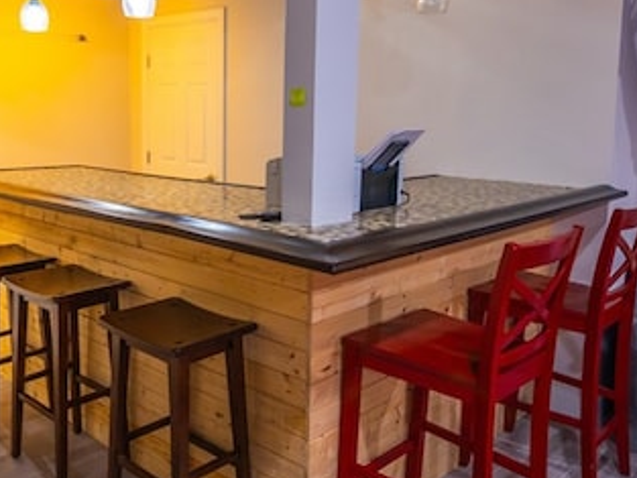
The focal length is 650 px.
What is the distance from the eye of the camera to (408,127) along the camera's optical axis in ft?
12.2

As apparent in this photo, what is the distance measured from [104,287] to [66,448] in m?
0.61

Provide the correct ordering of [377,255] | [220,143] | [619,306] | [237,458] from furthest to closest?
[220,143], [619,306], [237,458], [377,255]

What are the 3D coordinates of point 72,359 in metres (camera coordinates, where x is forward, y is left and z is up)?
(2.66, 1.03, -0.50)

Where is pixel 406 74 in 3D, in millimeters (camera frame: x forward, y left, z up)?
(3676, -486, 941)

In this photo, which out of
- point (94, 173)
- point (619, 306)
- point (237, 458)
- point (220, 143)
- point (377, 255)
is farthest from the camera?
point (220, 143)

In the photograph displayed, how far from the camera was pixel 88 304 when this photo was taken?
7.83 ft

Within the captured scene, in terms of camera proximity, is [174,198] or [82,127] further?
[82,127]

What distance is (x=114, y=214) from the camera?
7.27ft

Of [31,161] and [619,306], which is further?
[31,161]

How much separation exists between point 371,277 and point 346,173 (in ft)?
1.14

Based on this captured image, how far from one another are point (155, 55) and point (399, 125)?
7.63 feet

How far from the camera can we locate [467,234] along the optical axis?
7.04 feet

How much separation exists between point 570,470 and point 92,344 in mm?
2032

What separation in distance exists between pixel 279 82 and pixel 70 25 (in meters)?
1.83

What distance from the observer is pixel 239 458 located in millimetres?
2121

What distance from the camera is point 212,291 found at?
222 centimetres

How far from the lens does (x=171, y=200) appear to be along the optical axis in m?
2.51

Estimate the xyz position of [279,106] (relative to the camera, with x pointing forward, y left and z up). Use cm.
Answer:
(426, 27, 89)

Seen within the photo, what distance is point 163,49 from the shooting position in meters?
4.95

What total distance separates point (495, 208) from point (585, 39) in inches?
44.7

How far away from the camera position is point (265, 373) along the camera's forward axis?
212 cm

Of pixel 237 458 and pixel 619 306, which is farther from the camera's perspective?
pixel 619 306
